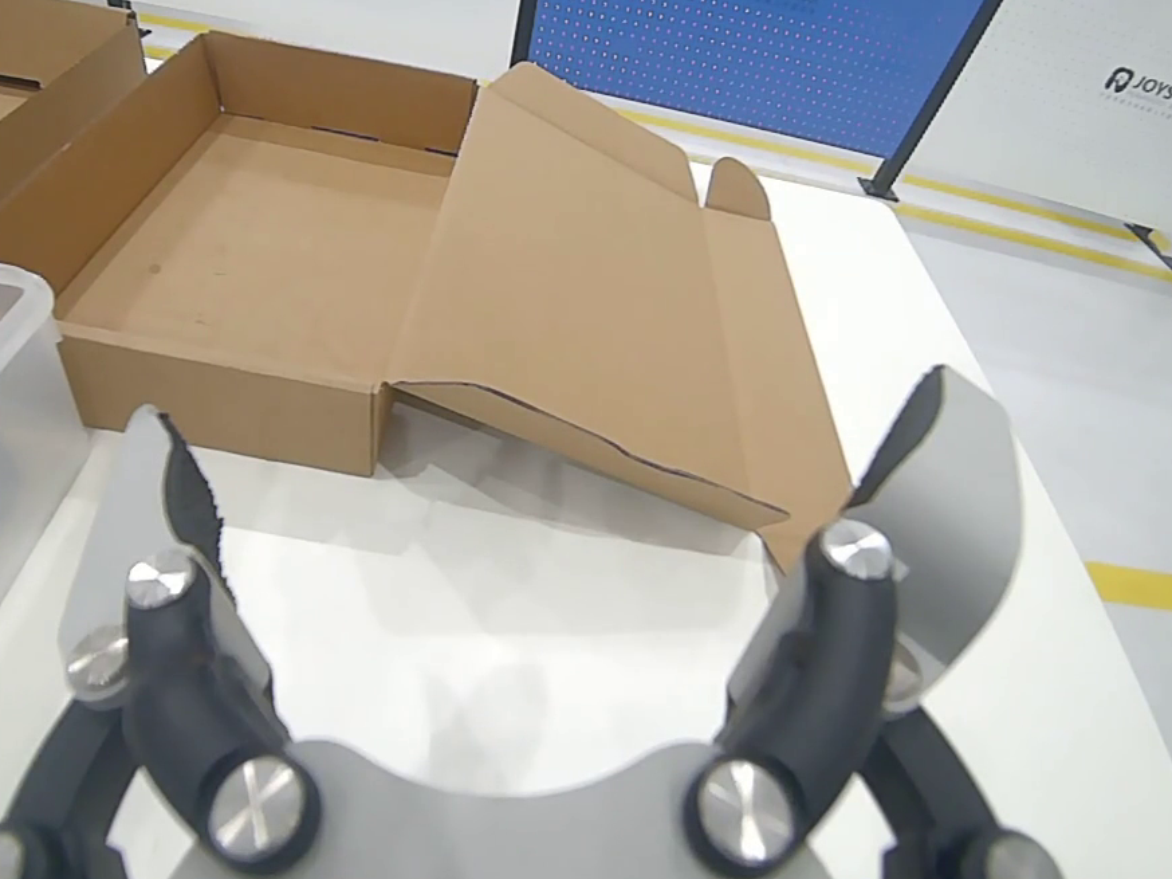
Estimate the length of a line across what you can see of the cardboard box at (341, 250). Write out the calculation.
Real size ≈ 48.2 cm
Edge pixels: (20, 185), (808, 346)
Apparent size = √((808 - 20)² + (346 - 185)²) = 804 px
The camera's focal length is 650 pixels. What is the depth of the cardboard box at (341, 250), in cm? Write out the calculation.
Distance = focal length × real size / apparent size = 650 × 48.2 / 804 = 39.0 cm
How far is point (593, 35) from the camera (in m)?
2.237
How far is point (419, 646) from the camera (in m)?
0.268
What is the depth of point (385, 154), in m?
0.511
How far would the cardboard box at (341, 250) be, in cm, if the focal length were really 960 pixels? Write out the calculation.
Distance = focal length × real size / apparent size = 960 × 48.2 / 804 = 57.6 cm
